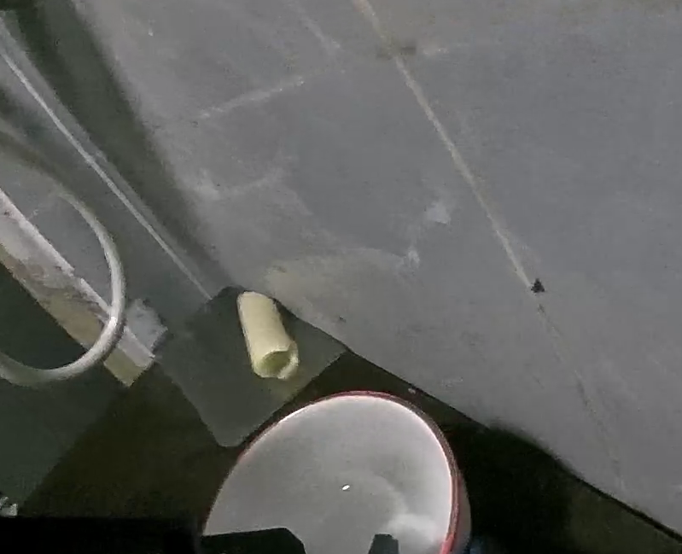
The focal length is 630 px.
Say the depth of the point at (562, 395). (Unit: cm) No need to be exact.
16
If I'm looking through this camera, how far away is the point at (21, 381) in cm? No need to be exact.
56
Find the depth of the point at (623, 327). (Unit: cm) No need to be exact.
12
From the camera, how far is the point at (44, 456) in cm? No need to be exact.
105
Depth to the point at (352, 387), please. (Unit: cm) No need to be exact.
28
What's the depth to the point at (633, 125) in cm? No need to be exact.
8
